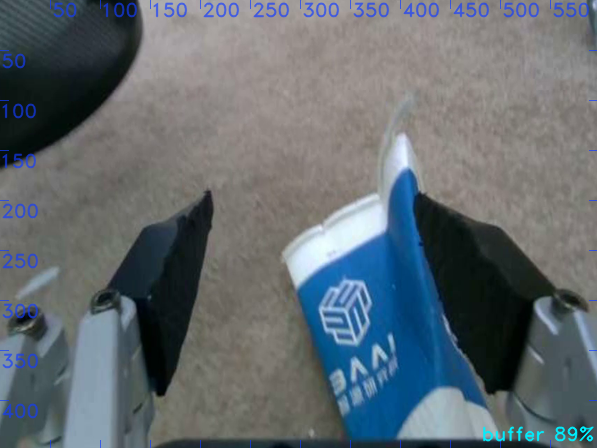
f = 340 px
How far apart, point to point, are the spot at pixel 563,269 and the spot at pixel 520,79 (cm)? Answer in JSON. {"value_cm": 15.5}
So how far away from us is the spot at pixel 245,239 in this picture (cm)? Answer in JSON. {"value_cm": 22.4}
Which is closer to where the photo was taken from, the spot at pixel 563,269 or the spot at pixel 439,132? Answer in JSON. {"value": "spot at pixel 563,269"}
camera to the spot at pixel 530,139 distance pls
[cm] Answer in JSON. {"value_cm": 24.2}
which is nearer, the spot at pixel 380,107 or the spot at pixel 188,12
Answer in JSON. {"value": "spot at pixel 380,107"}
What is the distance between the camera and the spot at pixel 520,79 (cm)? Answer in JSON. {"value_cm": 28.4}
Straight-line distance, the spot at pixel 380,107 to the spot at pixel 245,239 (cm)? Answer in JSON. {"value_cm": 14.9}
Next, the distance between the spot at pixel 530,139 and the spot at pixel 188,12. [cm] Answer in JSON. {"value_cm": 46.1}
